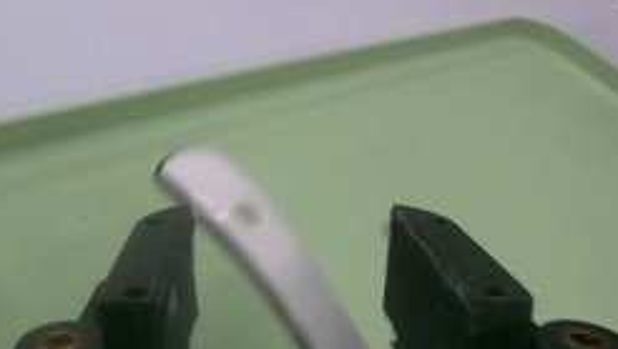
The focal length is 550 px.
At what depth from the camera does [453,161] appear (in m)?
0.231

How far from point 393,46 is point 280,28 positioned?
53 millimetres

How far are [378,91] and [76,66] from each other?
5.02 inches

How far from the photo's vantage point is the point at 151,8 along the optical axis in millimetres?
236

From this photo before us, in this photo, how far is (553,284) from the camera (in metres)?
0.200

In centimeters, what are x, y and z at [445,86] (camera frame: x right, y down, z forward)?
(6.4, -4.2, 27.6)

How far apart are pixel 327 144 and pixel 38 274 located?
0.116 meters

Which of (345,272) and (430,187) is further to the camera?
(430,187)

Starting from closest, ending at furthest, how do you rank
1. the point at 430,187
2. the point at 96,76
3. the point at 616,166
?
the point at 96,76 < the point at 430,187 < the point at 616,166

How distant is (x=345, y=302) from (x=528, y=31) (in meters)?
0.257

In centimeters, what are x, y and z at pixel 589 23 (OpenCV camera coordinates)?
(20.2, -10.9, 43.5)

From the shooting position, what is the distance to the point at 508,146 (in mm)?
257

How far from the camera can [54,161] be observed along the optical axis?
0.152m

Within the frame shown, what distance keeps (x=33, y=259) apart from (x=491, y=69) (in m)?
0.256

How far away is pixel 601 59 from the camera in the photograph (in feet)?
1.129

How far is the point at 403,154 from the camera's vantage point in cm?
22.1

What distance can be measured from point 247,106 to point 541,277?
0.121m

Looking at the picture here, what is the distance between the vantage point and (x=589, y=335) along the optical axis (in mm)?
68

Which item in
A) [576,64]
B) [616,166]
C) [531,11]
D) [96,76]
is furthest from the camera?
[531,11]

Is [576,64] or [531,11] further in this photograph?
[531,11]

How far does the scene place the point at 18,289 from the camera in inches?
4.75

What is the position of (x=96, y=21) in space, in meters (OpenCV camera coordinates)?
(-0.086, -0.062, 0.215)

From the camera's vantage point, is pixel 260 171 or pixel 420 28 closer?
pixel 260 171
